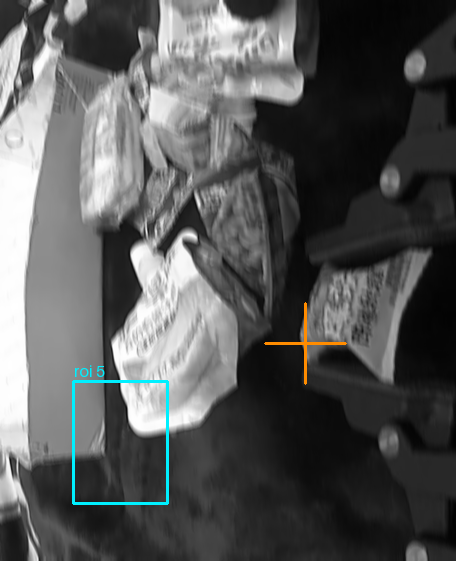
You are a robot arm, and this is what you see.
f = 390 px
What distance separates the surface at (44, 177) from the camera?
20.4cm
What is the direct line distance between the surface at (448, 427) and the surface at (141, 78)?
23.1cm
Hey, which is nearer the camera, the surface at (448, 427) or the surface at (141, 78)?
the surface at (448, 427)
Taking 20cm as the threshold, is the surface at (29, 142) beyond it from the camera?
yep
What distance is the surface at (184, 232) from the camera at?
18.5cm
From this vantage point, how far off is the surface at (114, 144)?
19.1cm
